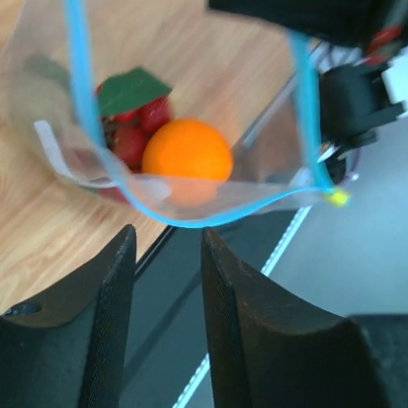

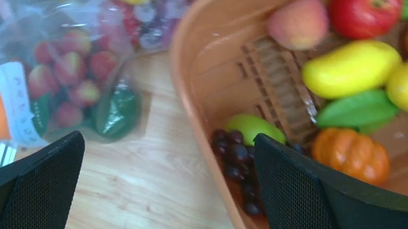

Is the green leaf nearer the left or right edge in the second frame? right
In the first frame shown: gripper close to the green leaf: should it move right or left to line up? left
